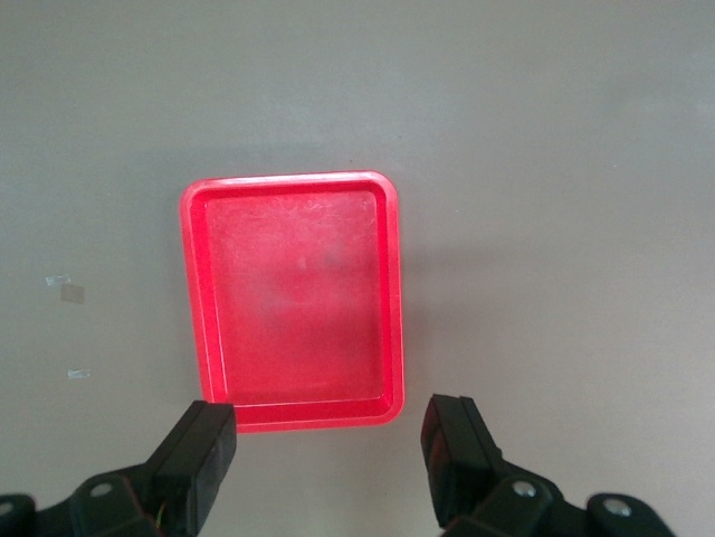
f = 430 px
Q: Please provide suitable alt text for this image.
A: An empty red tray rests on a grey surface in front of two black gripper fingers.
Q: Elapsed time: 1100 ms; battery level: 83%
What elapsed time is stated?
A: The stated elapsed time is 1100 ms.
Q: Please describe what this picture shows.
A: The picture shows an empty red tray with rounded corners on a plain grey surface, with two black gripper fingers at the lower edge and a few small pieces of what appears to be tape to the left.
Q: Please report the distance between the lens and the red tray at (293, 300). A rough figure will do.
A: It's about 575 millimetres away.
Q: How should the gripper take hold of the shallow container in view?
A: It should grasp the container gently by its raised rim and keep it level while lifting.
Q: The table at (559, 168): more than 400 millimetres from the lens or not? (Y/N)
A: Y.
